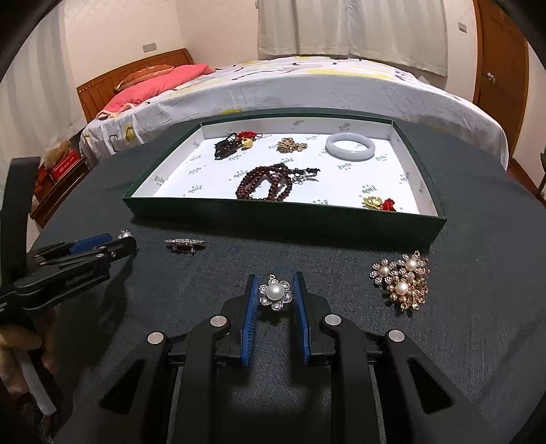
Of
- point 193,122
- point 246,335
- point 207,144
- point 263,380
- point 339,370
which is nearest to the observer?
point 339,370

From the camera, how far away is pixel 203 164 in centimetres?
28.1

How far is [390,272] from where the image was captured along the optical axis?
13.1 centimetres

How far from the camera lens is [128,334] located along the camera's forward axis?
0.125 meters

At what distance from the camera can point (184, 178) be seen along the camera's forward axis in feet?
0.860

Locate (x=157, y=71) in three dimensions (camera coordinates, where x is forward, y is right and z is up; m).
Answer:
(0.979, -0.841, 1.110)

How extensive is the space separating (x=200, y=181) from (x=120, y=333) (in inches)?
7.81

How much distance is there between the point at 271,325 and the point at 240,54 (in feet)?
7.301

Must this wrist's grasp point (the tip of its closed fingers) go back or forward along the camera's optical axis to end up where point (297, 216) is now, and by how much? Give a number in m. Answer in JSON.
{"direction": "forward", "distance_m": 0.028}

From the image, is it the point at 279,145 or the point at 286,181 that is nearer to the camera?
the point at 286,181

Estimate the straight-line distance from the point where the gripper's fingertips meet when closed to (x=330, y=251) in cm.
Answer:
5.5

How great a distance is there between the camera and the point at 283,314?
0.132 meters

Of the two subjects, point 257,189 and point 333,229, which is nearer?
point 333,229

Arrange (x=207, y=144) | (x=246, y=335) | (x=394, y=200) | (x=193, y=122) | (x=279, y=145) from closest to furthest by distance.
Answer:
1. (x=246, y=335)
2. (x=394, y=200)
3. (x=279, y=145)
4. (x=207, y=144)
5. (x=193, y=122)

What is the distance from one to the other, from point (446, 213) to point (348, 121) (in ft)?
0.634

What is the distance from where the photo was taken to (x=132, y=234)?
20.5cm

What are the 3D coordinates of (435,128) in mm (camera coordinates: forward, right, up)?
(366, 400, 251)

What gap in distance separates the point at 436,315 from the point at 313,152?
233 millimetres

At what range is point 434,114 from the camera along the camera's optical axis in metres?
0.348

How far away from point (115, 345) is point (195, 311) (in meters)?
0.089

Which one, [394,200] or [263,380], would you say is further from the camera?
[394,200]

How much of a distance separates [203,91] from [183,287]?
629 mm

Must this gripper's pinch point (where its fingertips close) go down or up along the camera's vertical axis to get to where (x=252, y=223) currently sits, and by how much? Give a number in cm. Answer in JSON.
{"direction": "up", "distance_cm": 4.1}

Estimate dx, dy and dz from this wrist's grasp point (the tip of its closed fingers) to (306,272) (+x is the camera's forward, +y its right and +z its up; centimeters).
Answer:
(2.2, 2.2, 0.4)

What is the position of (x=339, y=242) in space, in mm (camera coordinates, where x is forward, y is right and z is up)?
(165, 52, -11)

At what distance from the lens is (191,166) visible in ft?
0.927

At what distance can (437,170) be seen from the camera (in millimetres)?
218
